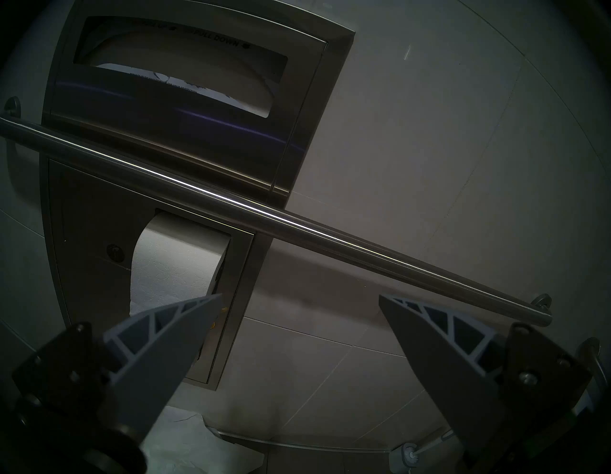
distance from camera to the toilet seat cover at (185, 82): 279 mm
distance from camera to pixel (399, 167): 319 mm
distance from camera to pixel (504, 215): 351 mm
distance from camera to pixel (136, 238): 361 mm
distance from camera to pixel (298, 432): 688 mm
distance from camera to pixel (251, 134): 300 mm
camera range to pixel (248, 420): 645 mm
